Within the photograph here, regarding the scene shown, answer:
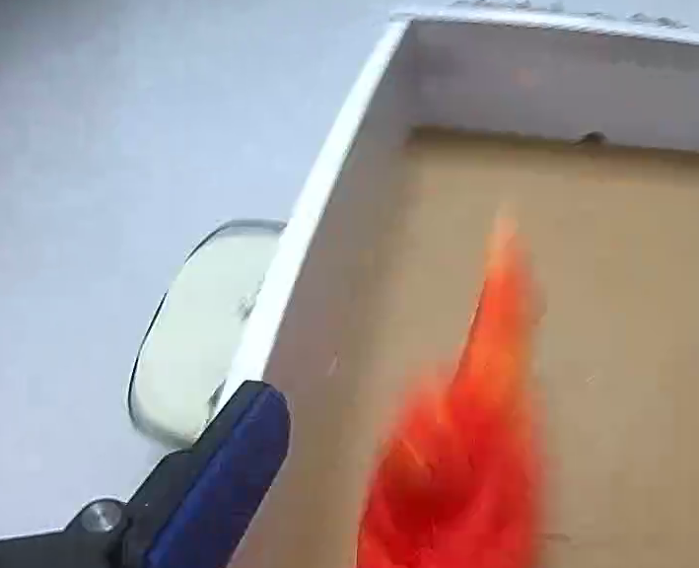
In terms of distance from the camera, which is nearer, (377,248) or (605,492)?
(605,492)

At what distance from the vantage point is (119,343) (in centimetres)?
122.1

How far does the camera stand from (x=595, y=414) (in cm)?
30.4

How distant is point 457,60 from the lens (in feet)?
1.431

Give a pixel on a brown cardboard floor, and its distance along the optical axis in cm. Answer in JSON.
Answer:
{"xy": [655, 329], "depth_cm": 33.0}

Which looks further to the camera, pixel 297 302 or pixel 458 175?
pixel 458 175

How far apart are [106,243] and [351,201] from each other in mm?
1207

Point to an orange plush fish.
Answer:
(455, 536)

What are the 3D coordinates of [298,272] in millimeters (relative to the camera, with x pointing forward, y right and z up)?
(290, -25, 5)

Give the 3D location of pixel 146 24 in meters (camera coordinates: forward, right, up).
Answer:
(2.090, -0.830, 0.933)

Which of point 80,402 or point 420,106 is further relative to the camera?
point 80,402

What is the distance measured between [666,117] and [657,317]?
0.174m

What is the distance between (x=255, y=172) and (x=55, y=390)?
695 millimetres

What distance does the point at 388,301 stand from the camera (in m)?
0.373

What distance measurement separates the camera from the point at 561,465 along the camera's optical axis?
289 mm

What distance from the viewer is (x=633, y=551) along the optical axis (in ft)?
0.819

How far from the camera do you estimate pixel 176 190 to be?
1466 millimetres

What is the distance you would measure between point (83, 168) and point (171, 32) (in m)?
0.699

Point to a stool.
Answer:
(201, 319)

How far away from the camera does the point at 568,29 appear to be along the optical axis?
388mm
